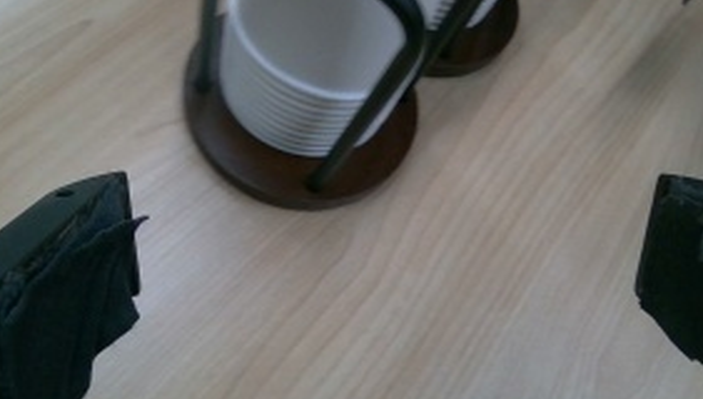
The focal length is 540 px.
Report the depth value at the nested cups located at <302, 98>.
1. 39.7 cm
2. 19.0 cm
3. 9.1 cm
2.
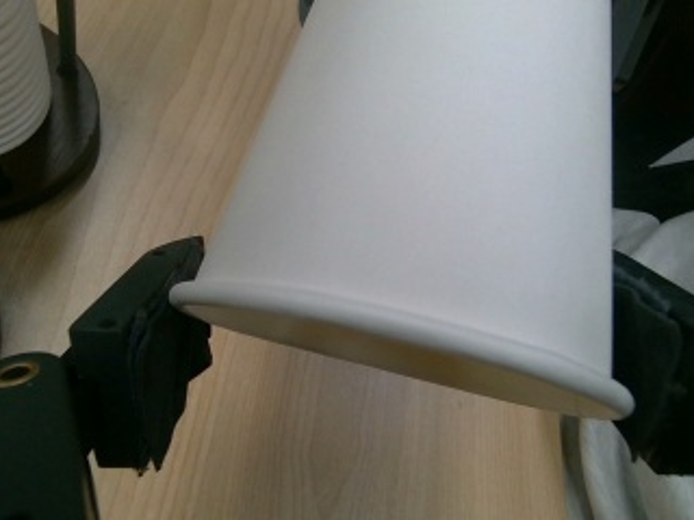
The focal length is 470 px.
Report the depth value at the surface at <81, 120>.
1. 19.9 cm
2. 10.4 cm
1.
